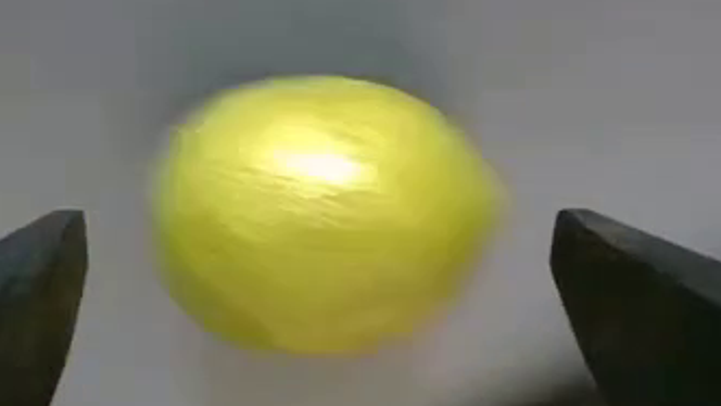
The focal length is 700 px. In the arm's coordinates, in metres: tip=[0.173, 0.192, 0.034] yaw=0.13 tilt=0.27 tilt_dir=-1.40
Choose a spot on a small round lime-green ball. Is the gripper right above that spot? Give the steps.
Small round lime-green ball: pixel (322, 209)
Going straight down, the gripper lands at: (340, 234)
Offset right in the image: about -0.003 m
Offset up in the image: about 0.002 m
Image right, in the arm's axes = (cos(yaw), sin(yaw)) = (cos(0.13), sin(0.13)) = (0.992, 0.130)
Image up, in the arm's axes = (-sin(yaw), cos(yaw)) = (-0.130, 0.992)
Move = offset right * image right + offset up * image up = -0.003 * (0.992, 0.130) + 0.002 * (-0.130, 0.992) = (-0.003, 0.002) m
New position = tip + move = (0.173, 0.192) + (-0.003, 0.002) = (0.170, 0.194) m
Length of the move = sqrt((-0.003)^2 + 0.002^2) = 0.004 m
Lined up (within 0.02 m)? 0.004 < 0.02, so yes
